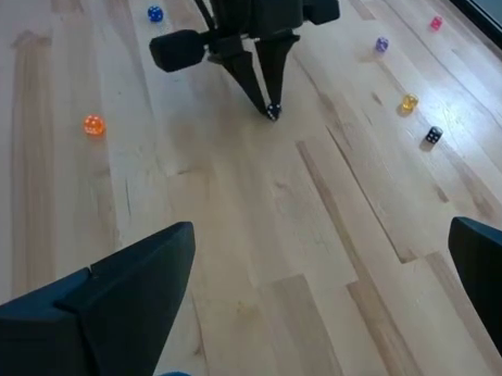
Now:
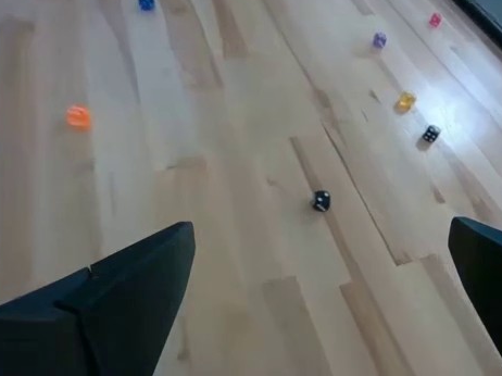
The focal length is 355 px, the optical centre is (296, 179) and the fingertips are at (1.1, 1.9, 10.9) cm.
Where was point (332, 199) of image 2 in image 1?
[338, 200]
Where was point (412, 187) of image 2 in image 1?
[416, 187]
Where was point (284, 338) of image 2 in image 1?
[293, 335]
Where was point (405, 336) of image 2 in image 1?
[411, 332]
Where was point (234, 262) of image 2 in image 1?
[243, 262]
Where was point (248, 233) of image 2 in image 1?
[257, 234]
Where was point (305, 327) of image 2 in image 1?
[314, 324]
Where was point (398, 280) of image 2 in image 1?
[403, 278]
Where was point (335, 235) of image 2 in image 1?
[341, 235]
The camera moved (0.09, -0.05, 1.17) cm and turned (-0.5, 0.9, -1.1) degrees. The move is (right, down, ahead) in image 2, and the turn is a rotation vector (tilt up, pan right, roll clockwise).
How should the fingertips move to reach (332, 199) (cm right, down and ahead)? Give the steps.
Match in image 1: (338, 200)
Lens distortion: small
Without the rotation = (338, 200) rotated by (0.5, -0.9, 1.1) degrees = (332, 198)
Parallax in y = 198 − 199 = -1 px, too small to triangulate
Depth ≈ 32.9 cm
Right of the camera = (x − centre x) × depth ÷ focal length = (332 − 296) × 32.9 ÷ 355 = 3.3 cm
Down from the camera = (y − centre y) × depth ÷ focal length = (199 − 179) × 32.9 ÷ 355 = 1.9 cm
From the fingertips = (right, down, depth) − fingertips = (3.3, 1.9, 32.9) − (1.1, 1.9, 10.9) = (2.2, 0.0, 22.0) cm
Between the fingers? no
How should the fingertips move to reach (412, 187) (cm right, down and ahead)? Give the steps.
Match in image 1: (416, 187)
Lens distortion: small
Without the rotation = (416, 187) rotated by (0.5, -0.9, 1.1) degrees = (410, 186)
Parallax in x = 410 − 412 = -2 px, too small to triangulate
Depth ≈ 35.6 cm
Right of the camera = (x − centre x) × depth ÷ focal length = (412 − 296) × 35.6 ÷ 355 = 11.6 cm
Down from the camera = (y − centre y) × depth ÷ focal length = (187 − 179) × 35.6 ÷ 355 = 0.8 cm
From the fingertips = (right, down, depth) − fingertips = (11.6, 0.8, 35.6) − (1.1, 1.9, 10.9) = (10.5, -1.1, 24.7) cm
Between the fingers? no
